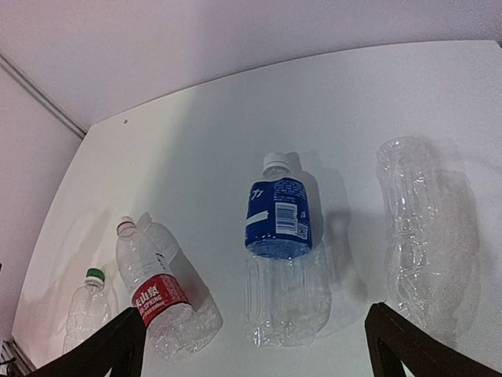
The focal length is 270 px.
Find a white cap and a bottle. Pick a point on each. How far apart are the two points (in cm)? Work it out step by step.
White cap: pixel (274, 159), depth ≈ 31.1 cm
Bottle: pixel (159, 298), depth ≈ 26.2 cm
Difference in the image plane ≈ 19.9 cm
Depth difference = 31.1 - 26.2 = 4.9 cm
Total distance = √(difference in the image plane² + depth difference²) = √(19.9² + 4.9²) = 20.5 cm
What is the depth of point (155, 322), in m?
0.246
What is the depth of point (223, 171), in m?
0.393
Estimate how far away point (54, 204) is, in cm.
62.2
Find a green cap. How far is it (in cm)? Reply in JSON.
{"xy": [95, 272], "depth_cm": 36.9}
